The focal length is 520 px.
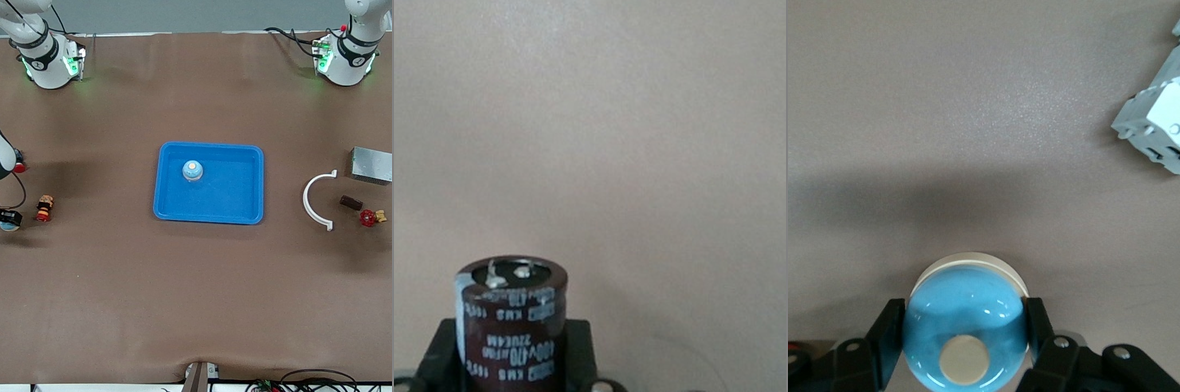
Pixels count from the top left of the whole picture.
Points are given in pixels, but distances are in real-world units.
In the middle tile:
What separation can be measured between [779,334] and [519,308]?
0.16 m

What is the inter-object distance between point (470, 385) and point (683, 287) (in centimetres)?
13.1

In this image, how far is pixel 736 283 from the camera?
0.803 feet

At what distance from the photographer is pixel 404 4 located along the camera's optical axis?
0.24 meters

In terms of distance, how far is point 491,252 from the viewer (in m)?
0.25

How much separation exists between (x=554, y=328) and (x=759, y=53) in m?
0.16

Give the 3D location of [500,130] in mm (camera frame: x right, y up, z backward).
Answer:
(-43, 31, -246)

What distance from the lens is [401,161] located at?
0.25 metres

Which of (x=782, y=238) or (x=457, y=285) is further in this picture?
(x=782, y=238)

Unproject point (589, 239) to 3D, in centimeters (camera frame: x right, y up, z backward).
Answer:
(-0.1, -2.0, -24.8)

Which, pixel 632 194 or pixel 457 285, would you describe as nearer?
pixel 457 285

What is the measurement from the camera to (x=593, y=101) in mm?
242

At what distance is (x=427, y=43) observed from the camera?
24.5 cm

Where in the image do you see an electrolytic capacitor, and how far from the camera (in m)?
(509, 342), 0.133 m

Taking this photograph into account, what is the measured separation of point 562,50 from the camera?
0.24 m

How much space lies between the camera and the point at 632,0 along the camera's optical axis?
0.774 ft

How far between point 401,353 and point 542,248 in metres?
0.09
